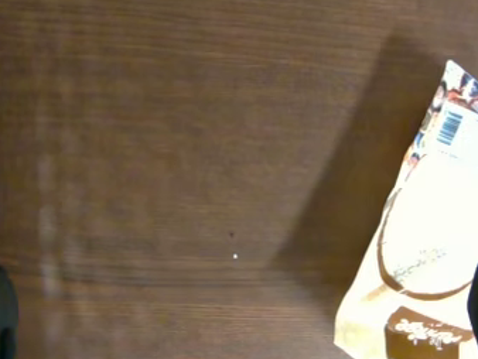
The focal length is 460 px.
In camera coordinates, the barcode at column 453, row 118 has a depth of 320 millimeters.
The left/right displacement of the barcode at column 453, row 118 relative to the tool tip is 145 millimeters right.
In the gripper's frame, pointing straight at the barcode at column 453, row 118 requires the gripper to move down.
